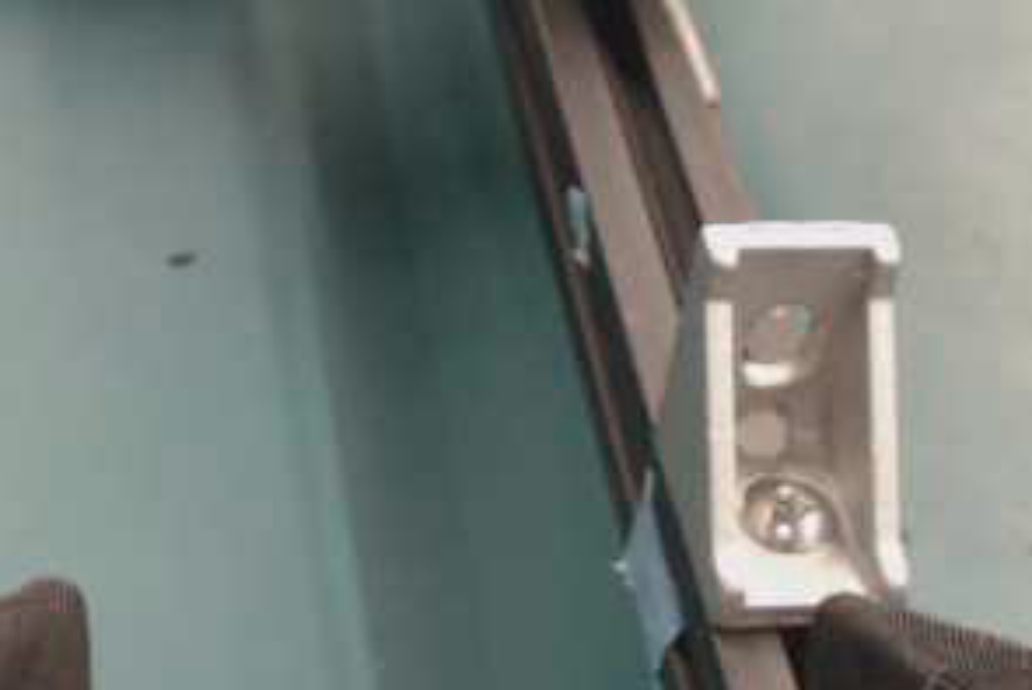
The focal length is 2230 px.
Input: I'm about to grab the block. How wide is it? Measure in millimeters. No need to be exact.
Output: 24 millimeters.
Input: Please, the length of the block? Measure in millimeters. No need to be exact.
Output: 38 millimeters.
Input: Checking: how far is the block from my camera right now? Measure in millimeters. No need to be exact.
Output: 227 millimeters.
